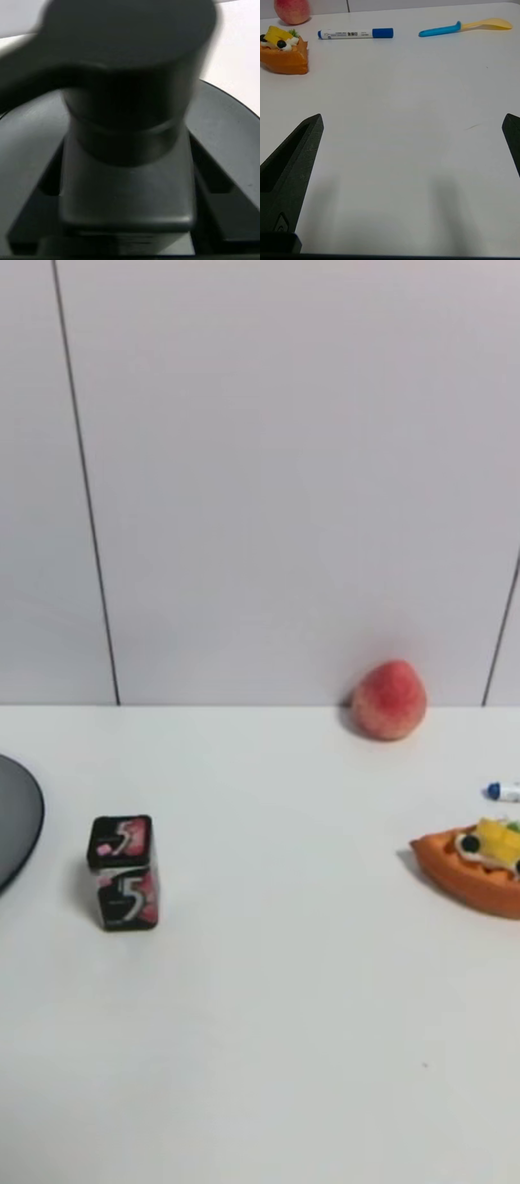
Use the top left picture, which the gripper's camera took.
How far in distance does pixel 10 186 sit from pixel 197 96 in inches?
6.50

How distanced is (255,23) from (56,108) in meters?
0.25

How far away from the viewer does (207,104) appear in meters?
0.20

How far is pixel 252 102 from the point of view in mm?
223

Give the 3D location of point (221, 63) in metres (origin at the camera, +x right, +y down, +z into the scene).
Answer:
(0.094, -0.068, 0.250)

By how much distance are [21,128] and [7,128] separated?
0.01m

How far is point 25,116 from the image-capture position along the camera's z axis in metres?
0.19

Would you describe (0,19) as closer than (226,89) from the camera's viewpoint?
No

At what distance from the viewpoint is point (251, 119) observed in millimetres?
182

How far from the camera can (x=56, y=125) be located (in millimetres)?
195

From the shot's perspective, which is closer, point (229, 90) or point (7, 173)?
point (7, 173)

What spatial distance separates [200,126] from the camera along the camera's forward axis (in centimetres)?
19.2

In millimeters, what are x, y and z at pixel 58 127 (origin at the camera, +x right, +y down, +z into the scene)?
(-62, -2, 195)

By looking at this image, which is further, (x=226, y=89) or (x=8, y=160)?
(x=226, y=89)

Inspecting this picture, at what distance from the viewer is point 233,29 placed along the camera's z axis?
0.28 metres

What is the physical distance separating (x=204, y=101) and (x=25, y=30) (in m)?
0.23

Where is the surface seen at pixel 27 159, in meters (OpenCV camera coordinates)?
(-0.082, 0.023, 0.179)

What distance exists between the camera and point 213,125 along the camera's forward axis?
0.19 m

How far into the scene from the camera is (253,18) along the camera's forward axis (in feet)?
0.95

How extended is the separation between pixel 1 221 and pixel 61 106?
0.10 m

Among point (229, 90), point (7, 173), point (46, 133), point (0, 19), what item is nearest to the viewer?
point (7, 173)

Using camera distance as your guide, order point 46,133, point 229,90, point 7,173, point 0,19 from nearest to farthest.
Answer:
point 7,173, point 46,133, point 229,90, point 0,19

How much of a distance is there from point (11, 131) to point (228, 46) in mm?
237
